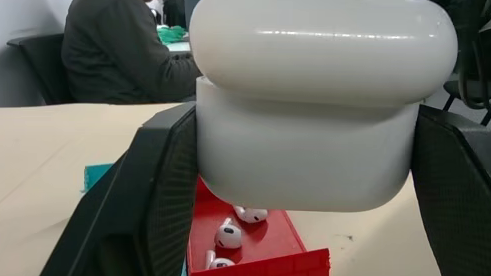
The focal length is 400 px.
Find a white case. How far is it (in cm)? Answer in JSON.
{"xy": [322, 100], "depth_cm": 8.3}
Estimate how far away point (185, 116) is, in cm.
9.0
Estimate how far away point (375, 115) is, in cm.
8.6
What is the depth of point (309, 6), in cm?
8.0
